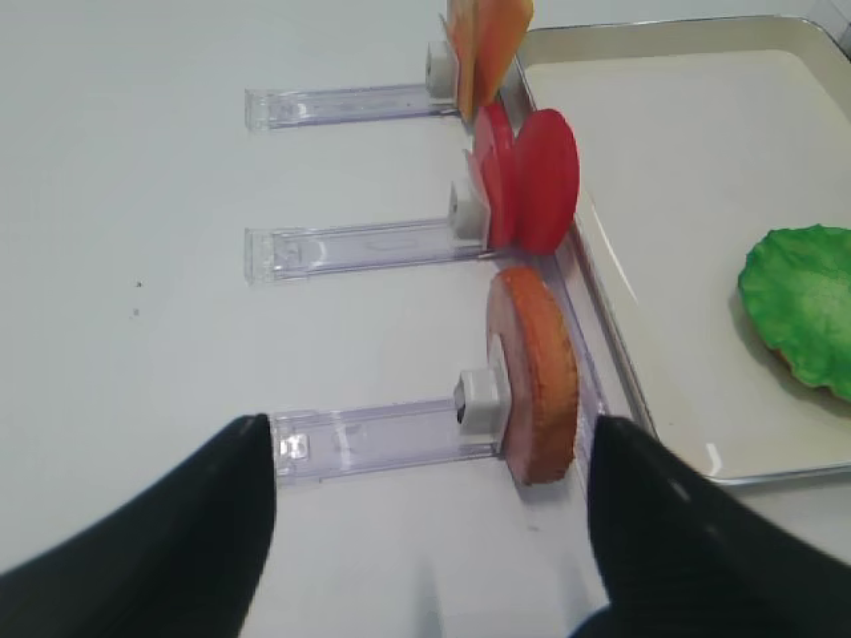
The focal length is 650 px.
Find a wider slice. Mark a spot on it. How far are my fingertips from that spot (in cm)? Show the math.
Where the fingertips would meet: at (432, 439), depth ≈ 12.1 cm
Wider slice: at (524, 315), depth ≈ 26.3 cm
Forward = object depth - fingertip depth = 26.3 - 12.1 = 14.2 cm
Right of the fingertips ≈ 3.9 cm
Down from the fingertips ≈ -1.7 cm
Distance = √(forward² + right² + down²) = √(14.2² + 3.9² + (-1.7)²) = 14.8 cm
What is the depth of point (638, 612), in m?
0.096
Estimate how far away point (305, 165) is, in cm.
44.6
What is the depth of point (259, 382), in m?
0.348
